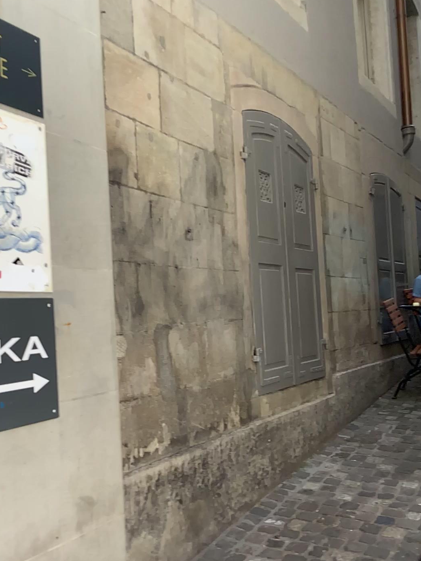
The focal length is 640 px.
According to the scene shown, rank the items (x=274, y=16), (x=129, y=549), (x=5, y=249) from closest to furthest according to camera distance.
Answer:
(x=5, y=249)
(x=129, y=549)
(x=274, y=16)

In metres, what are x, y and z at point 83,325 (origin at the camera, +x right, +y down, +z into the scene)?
(-0.46, 0.16, 2.30)

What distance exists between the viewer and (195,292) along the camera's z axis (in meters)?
3.21

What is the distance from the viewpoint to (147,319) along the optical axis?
9.28 ft

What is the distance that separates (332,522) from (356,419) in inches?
73.3

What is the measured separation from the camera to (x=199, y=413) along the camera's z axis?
314 centimetres

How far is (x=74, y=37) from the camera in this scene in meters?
2.38

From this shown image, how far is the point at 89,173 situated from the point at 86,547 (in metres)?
1.34

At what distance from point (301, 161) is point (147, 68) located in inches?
73.1

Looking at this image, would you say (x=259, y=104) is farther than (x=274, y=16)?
No

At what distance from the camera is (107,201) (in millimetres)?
2560

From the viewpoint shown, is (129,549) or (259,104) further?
(259,104)

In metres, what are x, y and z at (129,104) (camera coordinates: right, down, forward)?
(-0.36, -0.77, 2.83)

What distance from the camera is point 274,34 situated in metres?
4.43

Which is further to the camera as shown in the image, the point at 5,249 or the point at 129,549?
the point at 129,549

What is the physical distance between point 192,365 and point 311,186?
206 cm

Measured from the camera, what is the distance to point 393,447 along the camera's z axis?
430cm

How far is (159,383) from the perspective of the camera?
287 centimetres

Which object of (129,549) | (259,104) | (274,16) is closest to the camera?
(129,549)

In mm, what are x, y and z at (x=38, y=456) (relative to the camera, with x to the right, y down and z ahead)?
(-553, 565, 2038)

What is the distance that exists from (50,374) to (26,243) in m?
0.44

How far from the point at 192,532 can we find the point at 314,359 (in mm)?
1832

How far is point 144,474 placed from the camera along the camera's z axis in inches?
106
